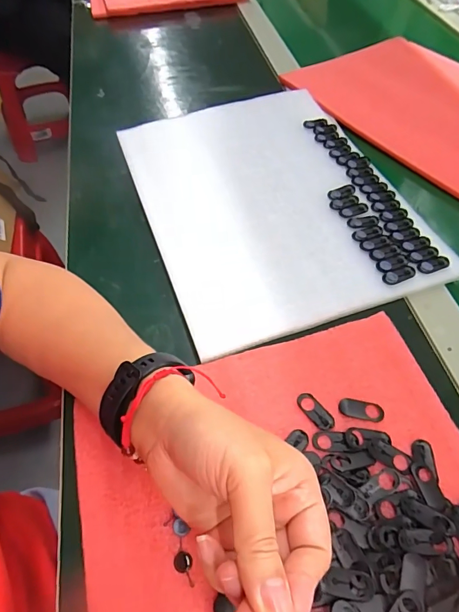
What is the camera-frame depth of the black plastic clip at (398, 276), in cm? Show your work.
Edge pixels: (382, 281), (415, 270)
Real size across the view ≈ 3.1 cm
Size in the image = √((415 − 382)² + (281 − 270)²) = 35 px
Focal length ≈ 420 px
Depth = focal length × real size / size in the image = 420 × 3.1 / 35 = 37.2 cm
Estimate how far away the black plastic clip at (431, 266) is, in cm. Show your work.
Edge pixels: (418, 270), (448, 259)
Real size across the view ≈ 2.9 cm
Size in the image = √((448 − 418)² + (270 − 259)²) = 32 px
Depth = focal length × real size / size in the image = 420 × 2.9 / 32 = 38.1 cm
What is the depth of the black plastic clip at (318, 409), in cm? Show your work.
Edge pixels: (299, 395), (331, 428)
Real size across the view ≈ 3.4 cm
Size in the image = √((331 − 299)² + (428 − 395)²) = 46 px
Depth = focal length × real size / size in the image = 420 × 3.4 / 46 = 31.0 cm
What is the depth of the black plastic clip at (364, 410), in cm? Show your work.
Edge pixels: (338, 405), (384, 414)
Real size across the view ≈ 3.5 cm
Size in the image = √((384 − 338)² + (414 − 405)²) = 47 px
Depth = focal length × real size / size in the image = 420 × 3.5 / 47 = 31.3 cm
